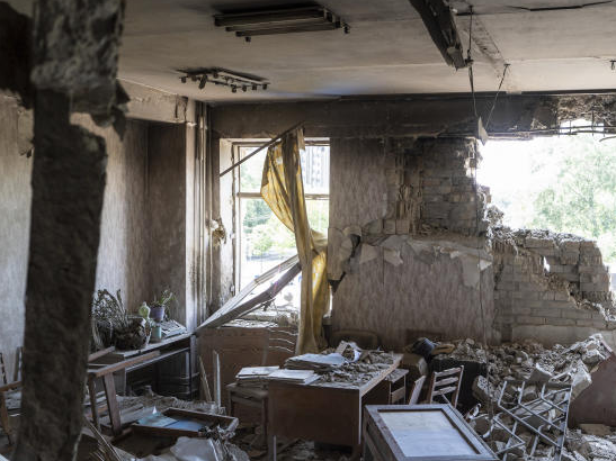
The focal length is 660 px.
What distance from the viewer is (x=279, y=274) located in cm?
778

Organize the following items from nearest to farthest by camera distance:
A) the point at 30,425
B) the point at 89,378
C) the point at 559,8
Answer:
the point at 30,425 < the point at 559,8 < the point at 89,378

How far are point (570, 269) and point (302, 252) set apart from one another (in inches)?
119

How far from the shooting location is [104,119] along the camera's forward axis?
4.24 ft

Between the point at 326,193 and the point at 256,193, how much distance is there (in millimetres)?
929

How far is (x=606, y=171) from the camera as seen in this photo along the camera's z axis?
19.1 m

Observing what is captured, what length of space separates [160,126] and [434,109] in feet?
10.6

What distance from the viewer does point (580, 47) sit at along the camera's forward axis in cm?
478

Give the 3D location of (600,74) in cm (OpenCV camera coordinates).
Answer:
(263, -140, 581)

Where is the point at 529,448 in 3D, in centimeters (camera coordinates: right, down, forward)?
(185, 182, 527)

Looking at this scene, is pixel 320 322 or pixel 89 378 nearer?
pixel 89 378

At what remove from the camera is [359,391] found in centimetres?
527

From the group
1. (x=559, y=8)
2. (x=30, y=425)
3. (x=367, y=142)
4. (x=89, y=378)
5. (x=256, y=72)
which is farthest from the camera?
(x=367, y=142)

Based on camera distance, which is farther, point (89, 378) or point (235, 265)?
point (235, 265)

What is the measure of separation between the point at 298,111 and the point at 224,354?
9.91 feet

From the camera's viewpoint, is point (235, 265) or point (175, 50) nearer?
point (175, 50)

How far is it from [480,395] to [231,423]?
2.43m

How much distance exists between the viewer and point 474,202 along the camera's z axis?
7.12 metres

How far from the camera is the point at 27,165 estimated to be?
21.6ft

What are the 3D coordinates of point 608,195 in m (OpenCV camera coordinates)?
(9.01, -1.07, 19.13)

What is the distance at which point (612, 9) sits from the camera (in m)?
3.82

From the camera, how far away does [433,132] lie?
7119 millimetres

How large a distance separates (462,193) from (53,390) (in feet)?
20.6
